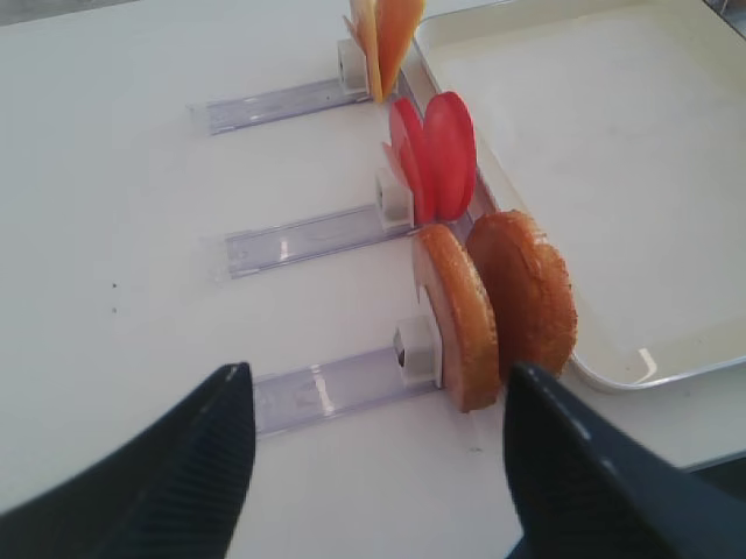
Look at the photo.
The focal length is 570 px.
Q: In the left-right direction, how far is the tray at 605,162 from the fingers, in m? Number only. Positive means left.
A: -0.17
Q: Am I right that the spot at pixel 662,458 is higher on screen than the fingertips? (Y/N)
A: N.
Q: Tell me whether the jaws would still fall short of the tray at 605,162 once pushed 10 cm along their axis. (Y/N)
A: Y.
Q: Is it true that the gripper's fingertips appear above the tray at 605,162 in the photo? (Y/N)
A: N.
